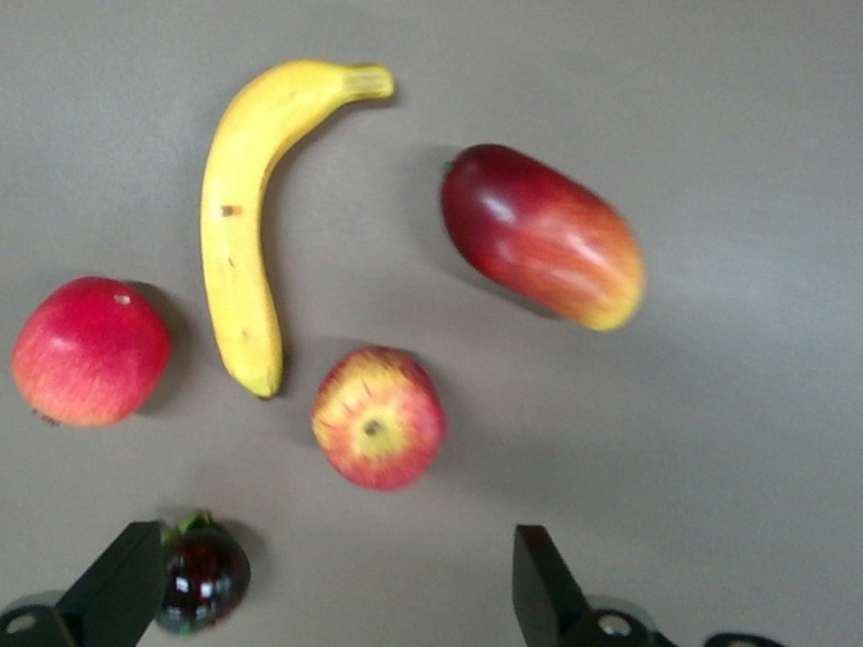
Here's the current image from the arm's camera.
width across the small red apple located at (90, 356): 76 mm
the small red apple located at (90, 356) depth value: 293 mm
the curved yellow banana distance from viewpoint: 303 mm
